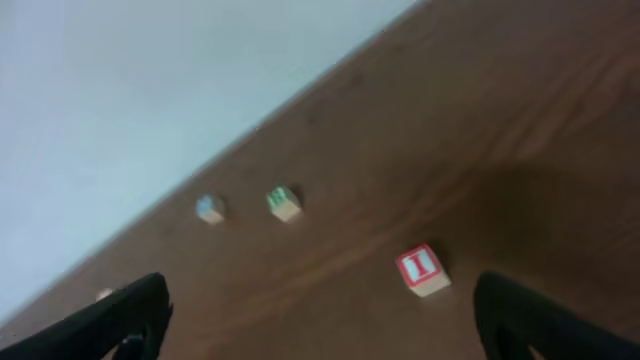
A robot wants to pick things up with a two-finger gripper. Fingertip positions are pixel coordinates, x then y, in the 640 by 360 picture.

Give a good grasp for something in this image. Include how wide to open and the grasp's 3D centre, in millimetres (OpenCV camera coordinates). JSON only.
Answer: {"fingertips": [[202, 224], [231, 206]], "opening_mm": 62, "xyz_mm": [-159, 59, 515]}

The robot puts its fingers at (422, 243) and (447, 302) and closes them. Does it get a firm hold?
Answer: Yes

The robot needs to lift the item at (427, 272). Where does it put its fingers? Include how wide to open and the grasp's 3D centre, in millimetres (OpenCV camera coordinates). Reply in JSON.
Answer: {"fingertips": [[400, 287], [453, 259]], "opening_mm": 53, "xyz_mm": [99, 86, 292]}

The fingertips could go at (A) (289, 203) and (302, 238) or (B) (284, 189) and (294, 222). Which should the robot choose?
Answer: B

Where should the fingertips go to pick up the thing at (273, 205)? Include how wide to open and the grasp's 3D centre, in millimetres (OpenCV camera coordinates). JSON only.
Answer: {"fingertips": [[276, 231], [297, 182]], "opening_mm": 75, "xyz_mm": [-40, 38, 438]}

